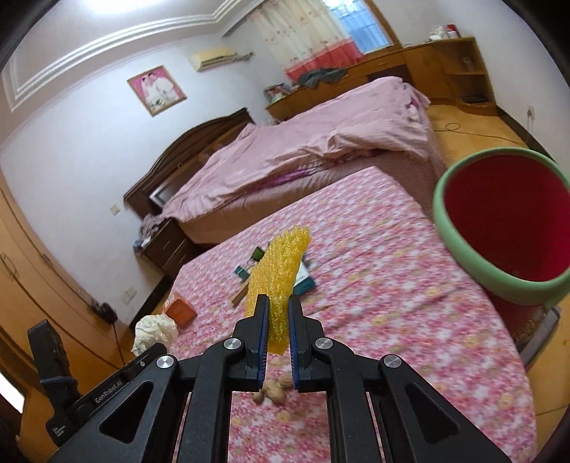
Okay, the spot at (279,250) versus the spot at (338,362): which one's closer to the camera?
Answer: the spot at (338,362)
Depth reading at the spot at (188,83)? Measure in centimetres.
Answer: 209.5 centimeters
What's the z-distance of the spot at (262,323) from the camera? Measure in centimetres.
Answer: 8.8 centimeters
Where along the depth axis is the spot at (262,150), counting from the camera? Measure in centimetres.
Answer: 152.9 centimeters
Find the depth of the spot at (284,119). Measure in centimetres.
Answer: 308.1 centimeters
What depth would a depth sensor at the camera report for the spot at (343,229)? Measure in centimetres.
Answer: 31.9 centimeters
